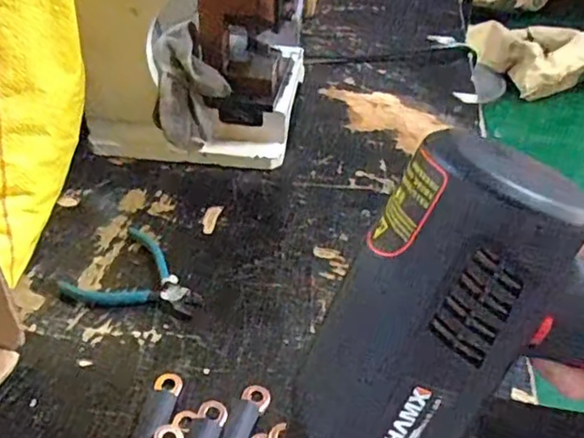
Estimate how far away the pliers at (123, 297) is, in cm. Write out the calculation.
Edges: (60, 295), (198, 295)
Physical span across the view ≈ 11.6 cm
Span in pixels = 198 − 60 = 138 px
Focal length ≈ 610 px
Distance = focal length × physical span ÷ span in pixels = 610 × 11.6 ÷ 138 = 51.3 cm
